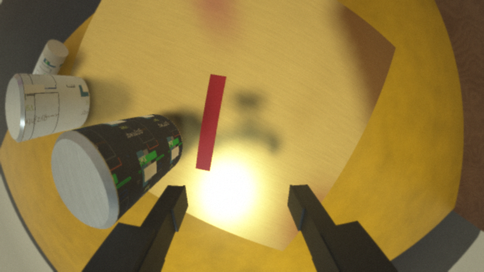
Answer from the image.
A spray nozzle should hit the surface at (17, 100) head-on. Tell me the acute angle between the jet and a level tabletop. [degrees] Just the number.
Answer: 89
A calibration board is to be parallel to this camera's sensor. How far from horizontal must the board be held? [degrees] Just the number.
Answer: 11
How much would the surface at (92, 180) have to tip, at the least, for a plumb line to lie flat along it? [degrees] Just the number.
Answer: 90
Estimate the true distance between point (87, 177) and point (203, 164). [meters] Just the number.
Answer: 0.129
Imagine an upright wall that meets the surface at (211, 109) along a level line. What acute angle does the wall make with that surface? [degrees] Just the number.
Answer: 90
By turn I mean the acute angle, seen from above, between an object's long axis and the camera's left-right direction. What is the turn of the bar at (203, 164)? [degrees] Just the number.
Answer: 79
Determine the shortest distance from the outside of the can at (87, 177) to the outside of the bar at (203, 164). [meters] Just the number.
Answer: 0.017
